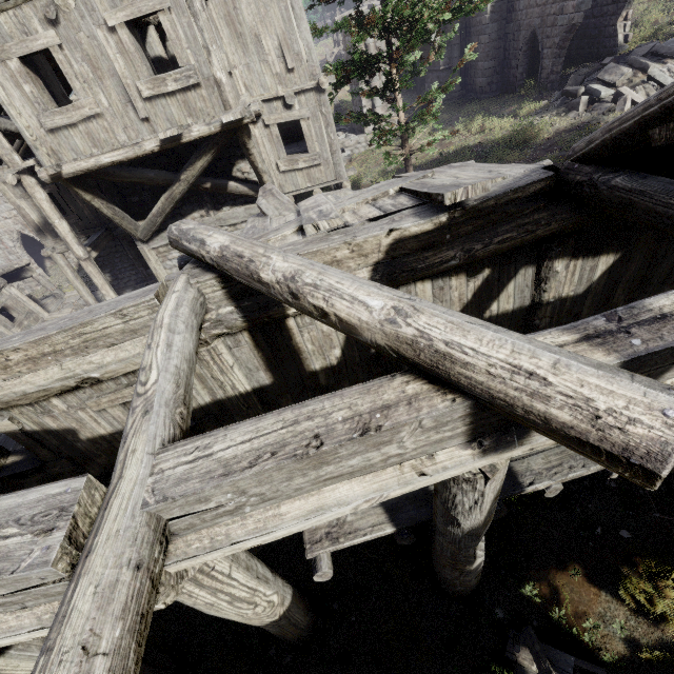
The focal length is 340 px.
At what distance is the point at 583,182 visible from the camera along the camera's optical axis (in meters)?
3.62

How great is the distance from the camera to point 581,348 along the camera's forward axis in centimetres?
199

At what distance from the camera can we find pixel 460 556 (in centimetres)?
358

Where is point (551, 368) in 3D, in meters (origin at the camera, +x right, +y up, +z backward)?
(0.99, -0.14, -1.55)

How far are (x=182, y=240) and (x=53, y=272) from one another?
29.5 metres

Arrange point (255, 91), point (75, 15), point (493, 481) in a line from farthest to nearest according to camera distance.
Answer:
point (255, 91) → point (75, 15) → point (493, 481)

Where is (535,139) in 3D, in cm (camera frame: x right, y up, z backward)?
(842, 837, -1429)

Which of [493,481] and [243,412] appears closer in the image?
[493,481]

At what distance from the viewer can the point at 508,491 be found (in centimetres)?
427

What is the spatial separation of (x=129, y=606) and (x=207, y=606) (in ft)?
5.06

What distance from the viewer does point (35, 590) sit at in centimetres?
187

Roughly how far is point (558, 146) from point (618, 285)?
35.6 feet

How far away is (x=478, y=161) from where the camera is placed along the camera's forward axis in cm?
1528

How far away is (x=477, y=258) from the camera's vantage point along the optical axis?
4223mm

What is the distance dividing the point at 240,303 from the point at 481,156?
51.4 ft

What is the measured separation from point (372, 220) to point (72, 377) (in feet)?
13.8

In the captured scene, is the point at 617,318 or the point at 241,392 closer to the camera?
the point at 617,318

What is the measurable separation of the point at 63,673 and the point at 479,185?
14.3ft

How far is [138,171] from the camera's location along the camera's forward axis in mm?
9008

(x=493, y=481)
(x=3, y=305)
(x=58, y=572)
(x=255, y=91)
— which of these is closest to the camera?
(x=58, y=572)

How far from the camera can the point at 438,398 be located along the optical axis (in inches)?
77.2

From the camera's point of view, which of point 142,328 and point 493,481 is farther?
point 142,328

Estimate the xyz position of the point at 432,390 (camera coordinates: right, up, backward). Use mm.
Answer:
(572, -319, -2021)
